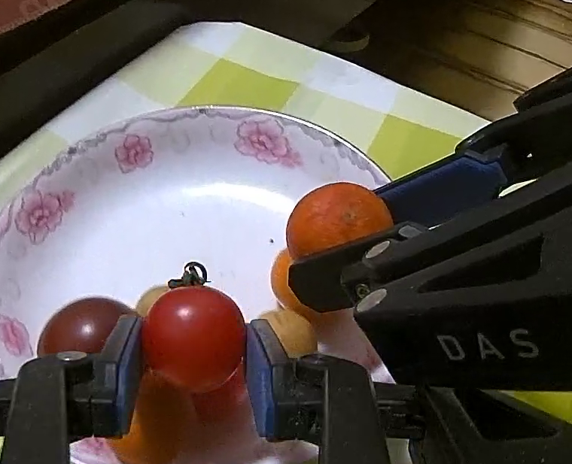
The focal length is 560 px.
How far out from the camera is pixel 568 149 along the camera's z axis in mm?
140

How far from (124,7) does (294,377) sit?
0.924ft

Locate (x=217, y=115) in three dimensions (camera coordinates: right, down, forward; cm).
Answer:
(-3.3, -5.7, 26.8)

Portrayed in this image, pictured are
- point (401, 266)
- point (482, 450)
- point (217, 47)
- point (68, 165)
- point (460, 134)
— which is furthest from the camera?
point (217, 47)

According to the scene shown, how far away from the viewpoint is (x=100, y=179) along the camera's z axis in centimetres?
25.6

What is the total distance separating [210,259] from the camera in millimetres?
245

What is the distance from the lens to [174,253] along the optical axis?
0.808ft

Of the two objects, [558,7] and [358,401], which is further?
[558,7]

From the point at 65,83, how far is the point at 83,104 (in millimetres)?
17

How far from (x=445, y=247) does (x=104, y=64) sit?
0.283 metres

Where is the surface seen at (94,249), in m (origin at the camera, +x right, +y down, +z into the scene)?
(-0.086, 0.008, 0.243)

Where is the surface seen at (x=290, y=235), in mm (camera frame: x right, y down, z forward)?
(1, 1, 180)

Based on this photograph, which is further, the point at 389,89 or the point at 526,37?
the point at 526,37

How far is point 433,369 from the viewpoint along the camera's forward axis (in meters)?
0.092

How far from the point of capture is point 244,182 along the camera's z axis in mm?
269

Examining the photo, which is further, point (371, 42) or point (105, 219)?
point (371, 42)

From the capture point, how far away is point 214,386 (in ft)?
0.471

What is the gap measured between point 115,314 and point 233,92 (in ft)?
0.599

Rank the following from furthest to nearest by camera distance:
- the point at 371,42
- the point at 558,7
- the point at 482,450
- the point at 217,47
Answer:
the point at 558,7 → the point at 371,42 → the point at 217,47 → the point at 482,450

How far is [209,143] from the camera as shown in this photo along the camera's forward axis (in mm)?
271

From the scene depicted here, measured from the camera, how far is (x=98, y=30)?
30.7 centimetres

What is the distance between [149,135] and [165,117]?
12mm
